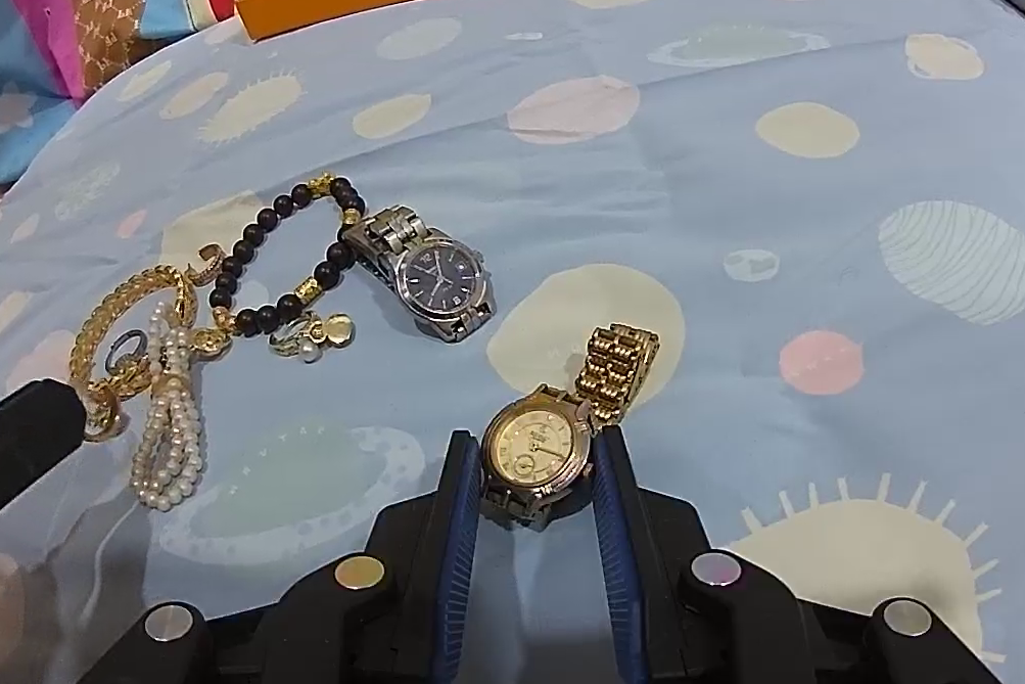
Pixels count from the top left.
<question>Were the photo reflected across its horizontal midline, where would the blue planet-print cloth @ <979, 358> end up, left or right?</question>
<answer>right</answer>
<question>A scanner reads this picture one horizontal line at a time, beginning with the bottom line. Which of the gold watch @ <536, 446> or the silver watch @ <433, 270> does it reach first?</question>
<answer>the gold watch</answer>
